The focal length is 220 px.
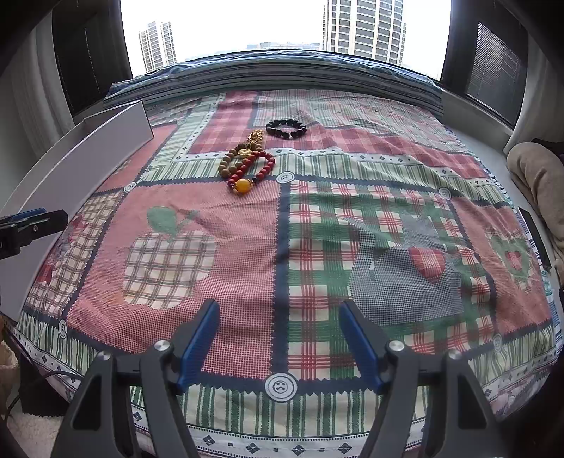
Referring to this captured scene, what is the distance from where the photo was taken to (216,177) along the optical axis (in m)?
0.28

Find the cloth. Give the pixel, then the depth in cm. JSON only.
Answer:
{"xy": [317, 246], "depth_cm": 20.8}

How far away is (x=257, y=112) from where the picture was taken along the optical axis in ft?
1.40

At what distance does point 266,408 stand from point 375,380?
0.10 m

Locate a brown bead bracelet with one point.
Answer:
(235, 160)

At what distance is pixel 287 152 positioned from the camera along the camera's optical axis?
30.4 cm

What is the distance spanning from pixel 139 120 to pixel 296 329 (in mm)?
479

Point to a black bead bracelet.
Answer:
(286,129)

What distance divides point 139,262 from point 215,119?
367mm

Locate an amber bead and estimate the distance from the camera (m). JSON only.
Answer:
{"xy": [243, 186], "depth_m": 0.252}

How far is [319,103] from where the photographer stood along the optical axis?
1.425 feet

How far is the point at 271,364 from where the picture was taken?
0.480 feet

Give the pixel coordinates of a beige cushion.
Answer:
(539, 183)

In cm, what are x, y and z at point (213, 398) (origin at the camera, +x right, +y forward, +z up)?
(-4.9, 12.7, -11.7)

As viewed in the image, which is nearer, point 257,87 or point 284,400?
point 284,400

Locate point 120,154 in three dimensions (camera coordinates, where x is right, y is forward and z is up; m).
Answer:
(-0.317, 0.322, 0.180)

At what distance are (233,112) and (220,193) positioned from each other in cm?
30.4

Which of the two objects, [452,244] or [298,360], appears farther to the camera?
[452,244]

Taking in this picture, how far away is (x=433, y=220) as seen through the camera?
0.23 m

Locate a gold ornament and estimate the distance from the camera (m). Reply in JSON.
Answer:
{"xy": [254, 137], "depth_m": 0.330}

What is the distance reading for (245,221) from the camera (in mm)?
230

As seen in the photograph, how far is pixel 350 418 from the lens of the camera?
11.5 cm
